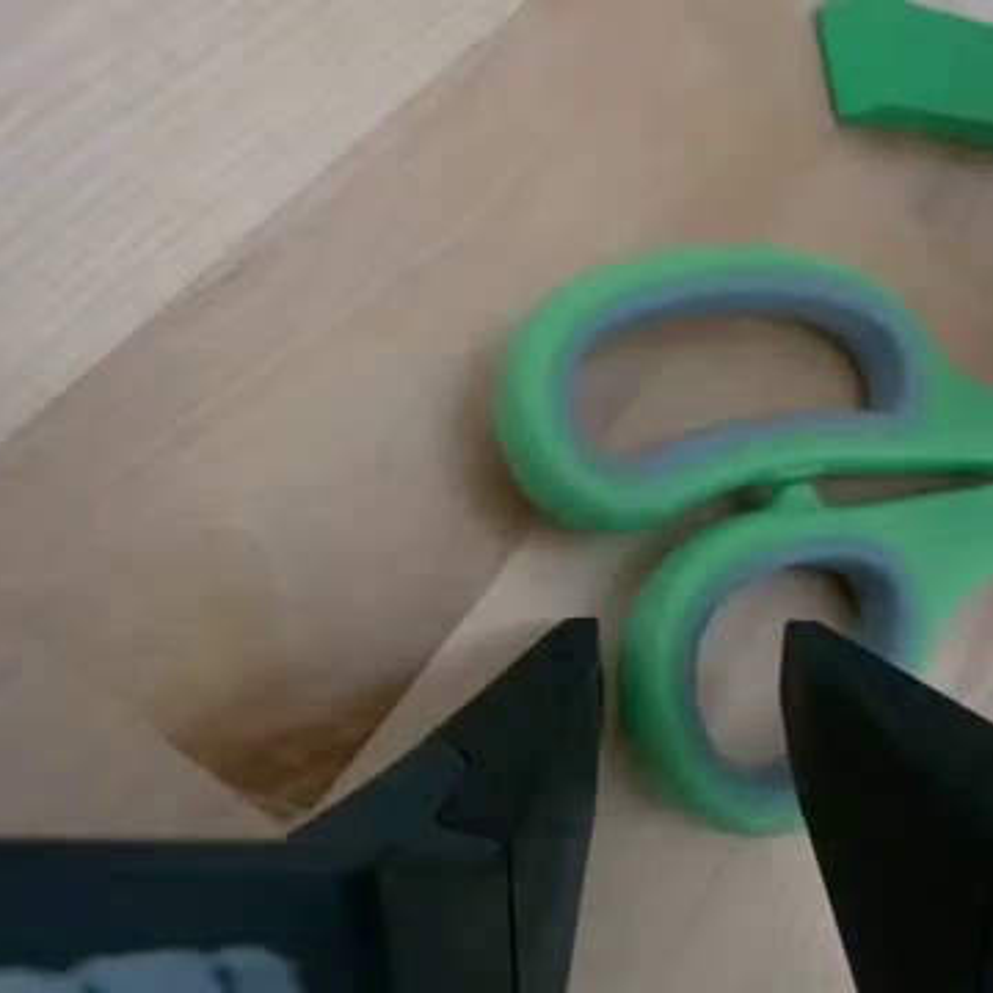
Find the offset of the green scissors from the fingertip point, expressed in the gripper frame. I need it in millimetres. You'd move 32 millimeters right, 6 millimeters up and 17 millimeters forward.
